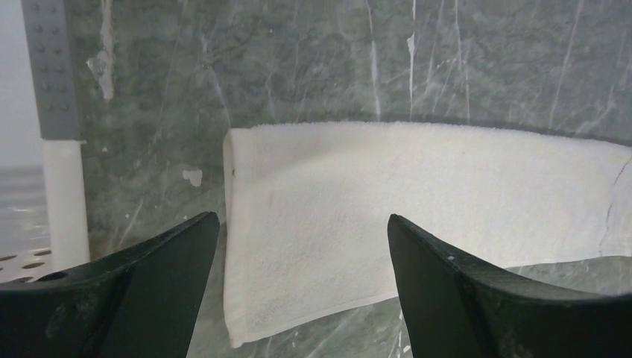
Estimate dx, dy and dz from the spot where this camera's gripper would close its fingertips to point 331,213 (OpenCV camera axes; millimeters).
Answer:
(19, 9, 109)

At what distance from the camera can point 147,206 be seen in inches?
7.90

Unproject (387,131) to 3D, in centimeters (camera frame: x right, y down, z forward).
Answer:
(6.2, -4.2, 27.2)

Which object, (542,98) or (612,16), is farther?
(612,16)

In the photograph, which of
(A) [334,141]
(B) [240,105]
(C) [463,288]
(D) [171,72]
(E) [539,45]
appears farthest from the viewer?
(E) [539,45]

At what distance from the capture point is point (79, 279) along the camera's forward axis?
72 mm

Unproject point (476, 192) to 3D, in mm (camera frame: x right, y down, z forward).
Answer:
(167, 11, 330)

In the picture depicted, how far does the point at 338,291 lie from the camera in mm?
271

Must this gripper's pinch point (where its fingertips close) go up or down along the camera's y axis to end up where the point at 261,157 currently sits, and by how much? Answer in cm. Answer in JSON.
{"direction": "up", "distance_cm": 3.4}

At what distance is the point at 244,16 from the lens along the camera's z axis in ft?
0.696

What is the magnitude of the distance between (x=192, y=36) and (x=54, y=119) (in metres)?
0.115

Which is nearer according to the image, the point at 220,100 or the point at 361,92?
the point at 220,100

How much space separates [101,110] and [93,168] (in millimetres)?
35

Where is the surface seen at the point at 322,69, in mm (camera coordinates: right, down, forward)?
(5, -83, 240)

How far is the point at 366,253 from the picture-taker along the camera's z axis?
0.912 ft

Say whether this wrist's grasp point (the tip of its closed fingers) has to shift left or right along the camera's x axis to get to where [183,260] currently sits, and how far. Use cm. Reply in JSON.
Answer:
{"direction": "left", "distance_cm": 3.9}

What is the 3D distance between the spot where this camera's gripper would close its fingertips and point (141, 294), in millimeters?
77

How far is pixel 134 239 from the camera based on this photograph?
0.200 meters

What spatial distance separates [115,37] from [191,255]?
0.145 meters

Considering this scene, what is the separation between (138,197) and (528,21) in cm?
40.3

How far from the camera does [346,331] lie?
28.0cm

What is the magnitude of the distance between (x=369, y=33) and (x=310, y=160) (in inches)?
4.42

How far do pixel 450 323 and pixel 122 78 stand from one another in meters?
0.205

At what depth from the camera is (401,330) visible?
1.009ft

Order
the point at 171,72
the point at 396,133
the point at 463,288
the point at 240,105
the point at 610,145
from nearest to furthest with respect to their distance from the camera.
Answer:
the point at 463,288
the point at 171,72
the point at 240,105
the point at 396,133
the point at 610,145

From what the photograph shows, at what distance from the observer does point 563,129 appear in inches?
15.16

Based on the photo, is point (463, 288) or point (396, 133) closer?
point (463, 288)
